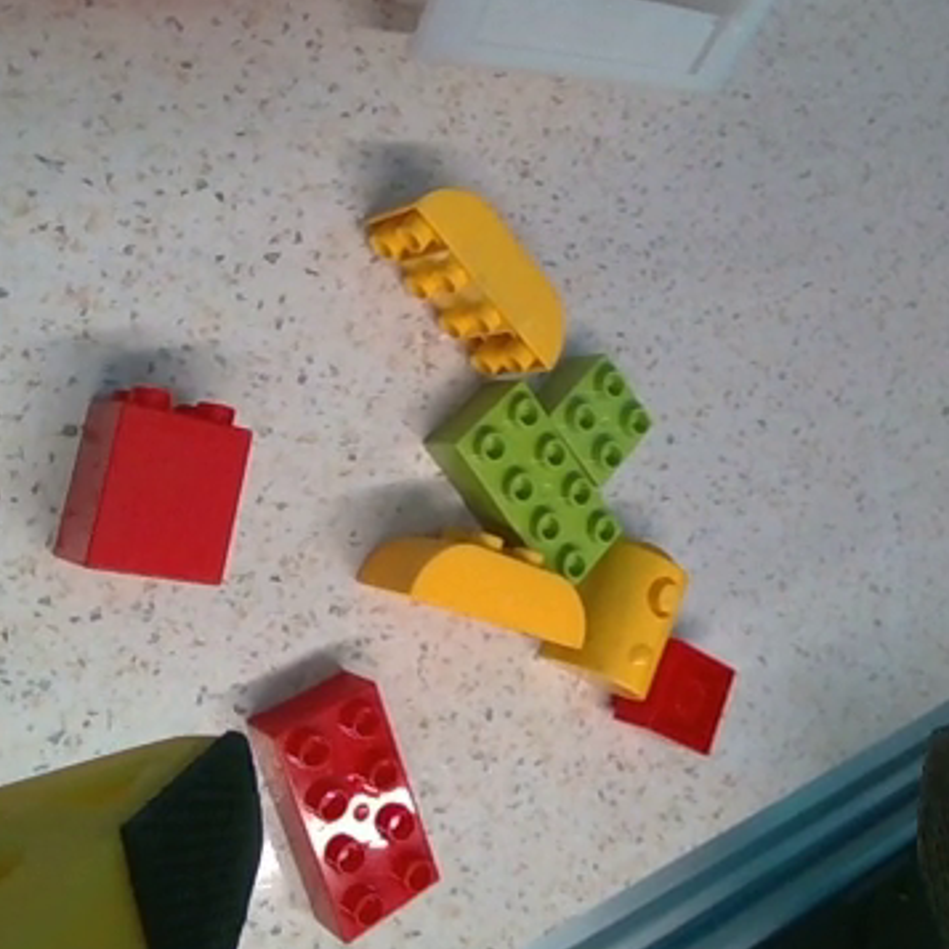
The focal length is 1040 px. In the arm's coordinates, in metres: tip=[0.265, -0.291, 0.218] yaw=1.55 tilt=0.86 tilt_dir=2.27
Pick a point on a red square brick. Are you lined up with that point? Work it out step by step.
Red square brick: pixel (152, 479)
Going straight down, the gripper lands at: (40, 587)
Gap right in the picture ≈ 0.016 m
Gap up in the picture ≈ 0.026 m
Picture right, in the arm's axes = (cos(yaw), sin(yaw)) = (cos(1.55), sin(1.55)) = (0.021, 1.000)
Picture up, in the arm's axes = (-sin(yaw), cos(yaw)) = (-1.000, 0.021)
Move = gap right × picture right + gap up × picture up = 0.016 × (0.021, 1.000) + 0.026 × (-1.000, 0.021) = (-0.026, 0.017) m
Goal = tip + move = (0.265, -0.291) + (-0.026, 0.017) = (0.239, -0.274) m
Length of the move = √((-0.026)² + 0.017²) = 0.031 m
Lined up (within 0.02 m)? 0.031 ≥ 0.02, so no
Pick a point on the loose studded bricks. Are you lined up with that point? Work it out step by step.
Loose studded bricks: pixel (540, 466)
Going straight down, the gripper lands at: (40, 587)
Gap right in the picture ≈ 0.135 m
Gap up in the picture ≈ 0.030 m
Picture right, in the arm's axes = (cos(yaw), sin(yaw)) = (cos(1.55), sin(1.55)) = (0.021, 1.000)
Picture up, in the arm's axes = (-sin(yaw), cos(yaw)) = (-1.000, 0.021)
Move = gap right × picture right + gap up × picture up = 0.135 × (0.021, 1.000) + 0.030 × (-1.000, 0.021) = (-0.027, 0.136) m
Goal = tip + move = (0.265, -0.291) + (-0.027, 0.136) = (0.238, -0.155) m
Length of the move = √((-0.027)² + 0.136²) = 0.139 m
Lined up (within 0.02 m)? 0.139 ≥ 0.02, so no
